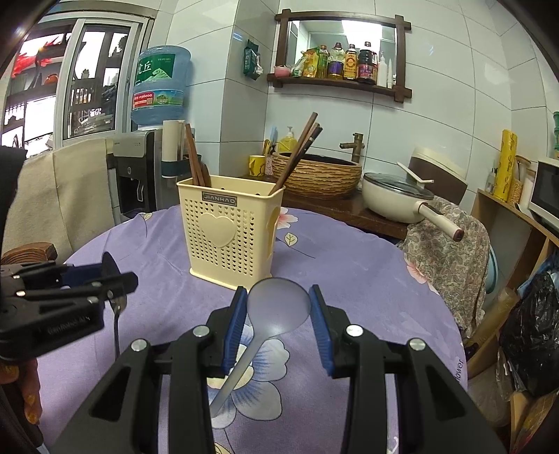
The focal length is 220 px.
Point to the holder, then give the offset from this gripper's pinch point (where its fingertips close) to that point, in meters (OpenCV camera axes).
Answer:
(228, 228), offset (-0.066, -0.047, 0.142)

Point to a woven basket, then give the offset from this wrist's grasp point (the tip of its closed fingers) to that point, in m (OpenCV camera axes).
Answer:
(321, 175), offset (0.147, -0.251, 0.590)

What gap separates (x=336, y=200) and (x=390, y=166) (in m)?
0.450

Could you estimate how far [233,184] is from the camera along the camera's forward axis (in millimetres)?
316

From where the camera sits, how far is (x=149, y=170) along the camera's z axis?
0.715 metres

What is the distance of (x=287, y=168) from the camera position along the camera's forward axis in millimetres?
277

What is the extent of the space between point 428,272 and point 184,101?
1.268 meters

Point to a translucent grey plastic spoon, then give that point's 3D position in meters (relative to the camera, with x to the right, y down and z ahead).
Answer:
(277, 304), at (-0.001, 0.040, 0.123)

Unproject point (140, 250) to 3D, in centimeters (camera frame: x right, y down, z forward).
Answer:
(-28.2, 2.9, 37.2)

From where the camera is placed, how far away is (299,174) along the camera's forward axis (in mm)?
741

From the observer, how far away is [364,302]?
0.302 metres

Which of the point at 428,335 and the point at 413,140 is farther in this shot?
the point at 413,140

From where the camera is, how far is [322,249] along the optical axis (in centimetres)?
44.6

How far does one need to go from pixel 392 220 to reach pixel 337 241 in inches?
12.64

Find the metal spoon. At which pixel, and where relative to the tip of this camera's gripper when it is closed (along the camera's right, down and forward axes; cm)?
(116, 307), offset (-14.2, 2.5, 1.0)

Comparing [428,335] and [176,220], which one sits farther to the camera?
[176,220]

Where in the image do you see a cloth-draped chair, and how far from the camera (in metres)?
(450, 251), 0.559 metres

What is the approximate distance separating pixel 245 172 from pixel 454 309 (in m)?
1.179

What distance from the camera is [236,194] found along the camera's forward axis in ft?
0.807

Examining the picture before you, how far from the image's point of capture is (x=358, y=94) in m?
0.875

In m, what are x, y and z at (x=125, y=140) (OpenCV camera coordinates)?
(-0.667, -0.417, 0.681)

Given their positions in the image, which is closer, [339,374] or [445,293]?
[339,374]

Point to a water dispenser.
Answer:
(140, 181)
